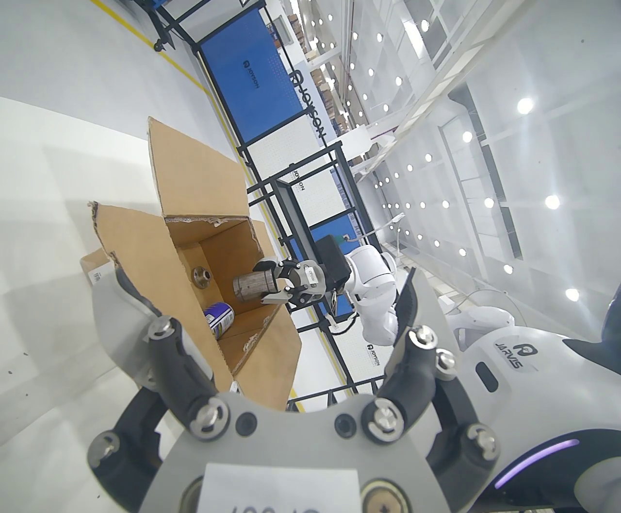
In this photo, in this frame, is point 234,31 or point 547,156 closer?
point 234,31

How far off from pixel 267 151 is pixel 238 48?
4.490 ft

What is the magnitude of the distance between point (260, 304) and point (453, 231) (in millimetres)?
6098

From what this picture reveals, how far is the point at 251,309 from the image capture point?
0.611 metres

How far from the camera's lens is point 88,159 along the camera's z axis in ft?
1.270

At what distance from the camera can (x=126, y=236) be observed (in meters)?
0.208

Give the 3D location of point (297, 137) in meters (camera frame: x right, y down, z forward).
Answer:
(0.009, -1.637, 3.066)

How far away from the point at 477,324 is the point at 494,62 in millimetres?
5287

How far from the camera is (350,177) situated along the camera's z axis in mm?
1035

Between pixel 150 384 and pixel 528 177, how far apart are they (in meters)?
5.598

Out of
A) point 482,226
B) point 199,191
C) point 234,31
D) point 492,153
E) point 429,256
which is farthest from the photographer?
point 429,256

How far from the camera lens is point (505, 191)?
4044mm

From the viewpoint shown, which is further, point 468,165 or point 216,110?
point 468,165

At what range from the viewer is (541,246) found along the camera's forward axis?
3889 mm

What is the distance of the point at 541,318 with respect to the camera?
13.146 ft

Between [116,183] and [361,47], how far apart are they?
6.288m

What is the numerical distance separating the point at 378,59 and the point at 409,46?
89.0cm

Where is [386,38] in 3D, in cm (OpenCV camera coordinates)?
(169.2, -417.0, 409.7)

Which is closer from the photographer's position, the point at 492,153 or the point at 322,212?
the point at 322,212

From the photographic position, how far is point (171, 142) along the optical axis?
30.8 cm

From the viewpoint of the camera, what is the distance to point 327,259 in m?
0.365

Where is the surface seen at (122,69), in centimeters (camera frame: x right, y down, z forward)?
(-124.1, -136.4, 152.7)

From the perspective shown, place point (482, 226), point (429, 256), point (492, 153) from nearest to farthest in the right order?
point (492, 153) → point (482, 226) → point (429, 256)
